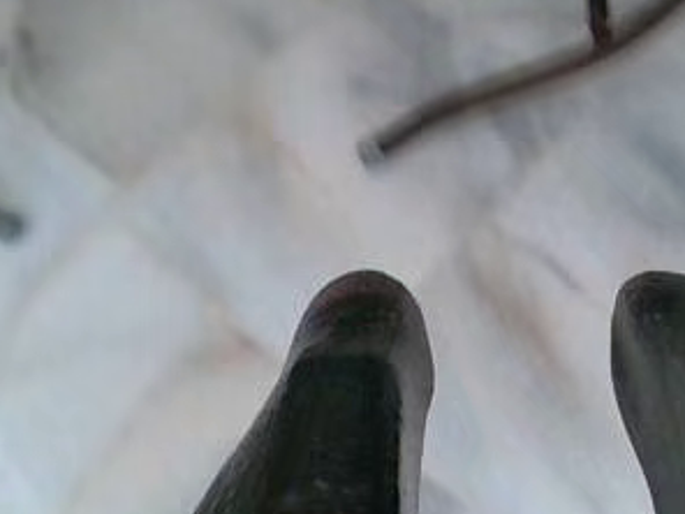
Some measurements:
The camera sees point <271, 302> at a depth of 821 millimeters.
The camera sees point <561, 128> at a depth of 855 millimeters.
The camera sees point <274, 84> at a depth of 911 millimeters.
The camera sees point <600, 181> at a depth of 829 millimeters.
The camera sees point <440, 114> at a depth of 791 millimeters.
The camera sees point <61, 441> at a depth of 795 millimeters.
